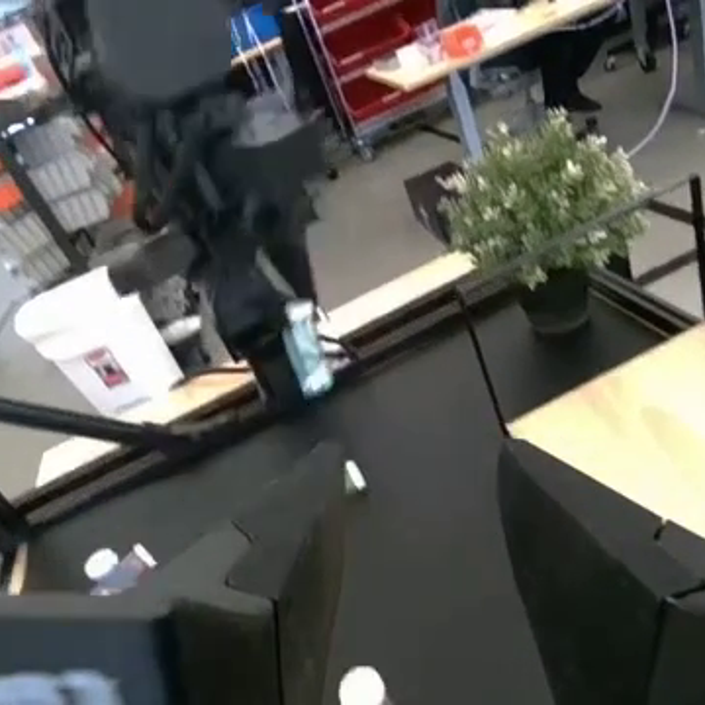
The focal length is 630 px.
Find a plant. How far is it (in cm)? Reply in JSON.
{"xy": [545, 183], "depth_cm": 55.4}
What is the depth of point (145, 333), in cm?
245.5
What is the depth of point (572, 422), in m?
0.499
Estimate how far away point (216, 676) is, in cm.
4.2
